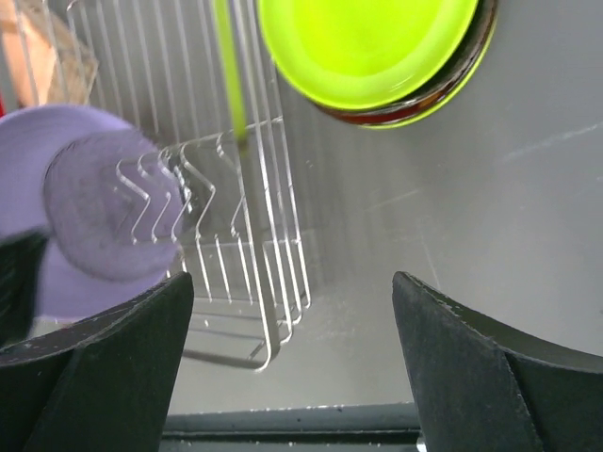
Prompt: In a top-bottom mirrored copy of this photo, which side shows the dish rack seen at (157,79), left or right?
Response: left

Prompt: Turning the picture 90 degrees clockwise into portrait, which half would hold the dish rack seen at (157,79), the top or bottom?
Response: top

